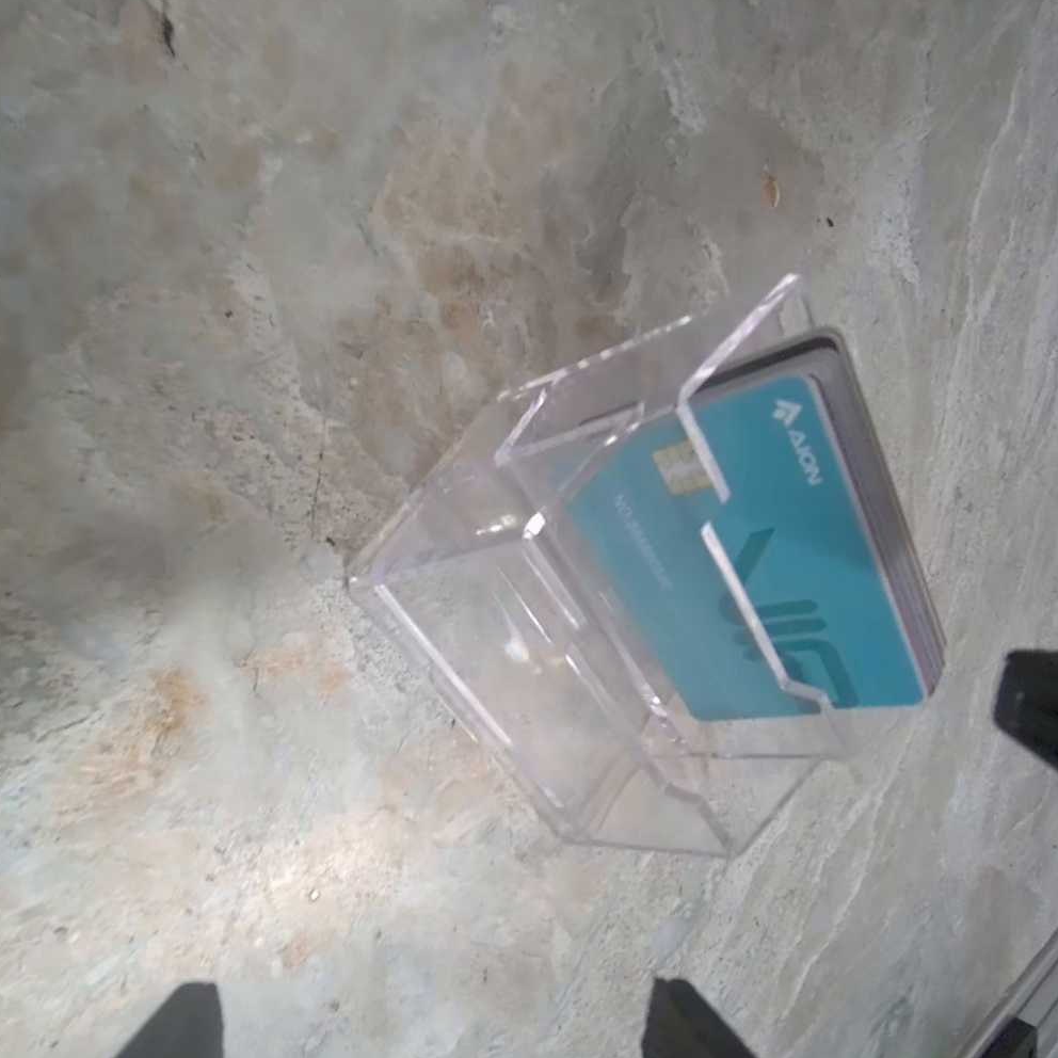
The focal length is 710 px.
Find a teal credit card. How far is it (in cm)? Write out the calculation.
Pixel: (794, 531)
Opposite edges: (631, 613), (866, 529)
Size in pixels = sqrt((866 - 631)^2 + (613 - 529)^2) = 250 px
Physical size: about 5.4 cm
Distance from the camera = focal length * physical size / size in pixels = 710 * 5.4 / 250 = 15.3 cm
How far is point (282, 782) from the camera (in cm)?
16.0
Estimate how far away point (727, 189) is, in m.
0.215
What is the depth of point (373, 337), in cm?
15.9
